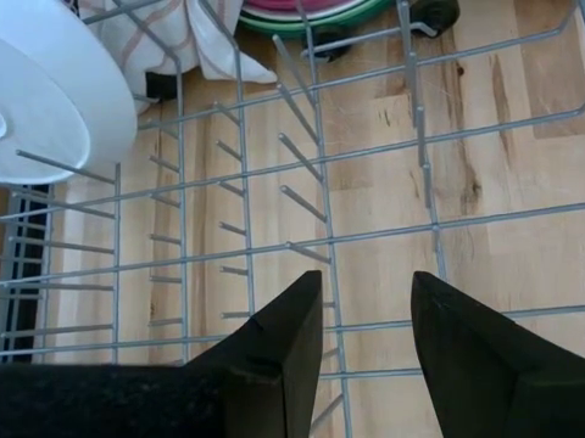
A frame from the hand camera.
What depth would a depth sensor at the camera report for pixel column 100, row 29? That's 336 mm.
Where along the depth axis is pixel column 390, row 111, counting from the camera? Around 345 mm.
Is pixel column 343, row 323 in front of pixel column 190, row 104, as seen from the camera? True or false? True
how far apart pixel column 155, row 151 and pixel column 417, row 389 About 332 mm.
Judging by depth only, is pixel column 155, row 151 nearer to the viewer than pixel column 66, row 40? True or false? False
